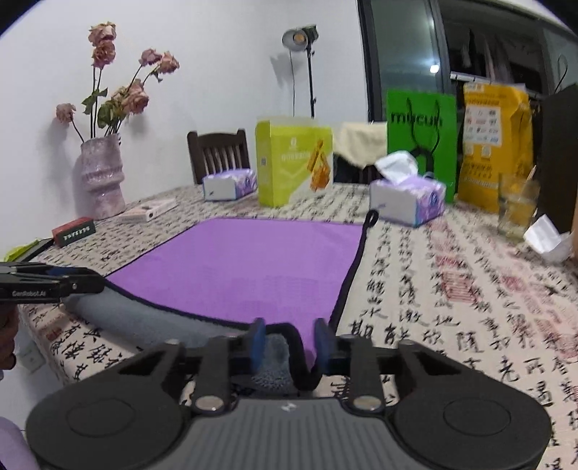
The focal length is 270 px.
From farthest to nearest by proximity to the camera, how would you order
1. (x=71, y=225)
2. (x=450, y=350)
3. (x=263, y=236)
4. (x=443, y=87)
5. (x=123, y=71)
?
(x=443, y=87)
(x=123, y=71)
(x=71, y=225)
(x=263, y=236)
(x=450, y=350)

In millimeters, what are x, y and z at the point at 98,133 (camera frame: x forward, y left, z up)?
(586, 579, 381)

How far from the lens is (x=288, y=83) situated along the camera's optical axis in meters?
1.73

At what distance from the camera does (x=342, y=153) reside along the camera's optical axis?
1.36m

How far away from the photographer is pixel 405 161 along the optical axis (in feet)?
1.43

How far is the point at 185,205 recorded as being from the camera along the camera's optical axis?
2.176ft

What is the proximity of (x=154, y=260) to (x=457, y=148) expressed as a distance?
27.41 inches

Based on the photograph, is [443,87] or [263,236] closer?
[263,236]

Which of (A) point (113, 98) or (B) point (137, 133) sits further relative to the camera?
(B) point (137, 133)

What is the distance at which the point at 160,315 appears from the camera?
0.19 meters

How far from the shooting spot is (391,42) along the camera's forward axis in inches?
58.74

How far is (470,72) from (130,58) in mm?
3287

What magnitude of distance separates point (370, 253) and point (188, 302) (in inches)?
8.54

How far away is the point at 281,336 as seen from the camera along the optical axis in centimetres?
14.3

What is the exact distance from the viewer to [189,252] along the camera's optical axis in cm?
35.1

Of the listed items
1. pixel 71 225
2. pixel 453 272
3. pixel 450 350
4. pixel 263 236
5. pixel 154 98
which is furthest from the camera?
pixel 154 98

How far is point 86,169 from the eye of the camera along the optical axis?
560 mm

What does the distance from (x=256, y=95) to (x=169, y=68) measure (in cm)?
92.9

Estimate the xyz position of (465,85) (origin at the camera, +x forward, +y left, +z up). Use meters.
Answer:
(0.428, -0.410, 0.411)

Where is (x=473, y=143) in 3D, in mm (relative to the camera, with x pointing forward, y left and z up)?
(483, -429, 276)

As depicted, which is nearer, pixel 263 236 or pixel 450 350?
pixel 450 350

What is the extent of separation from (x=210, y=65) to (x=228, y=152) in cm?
49.1

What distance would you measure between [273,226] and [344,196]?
28.2 centimetres
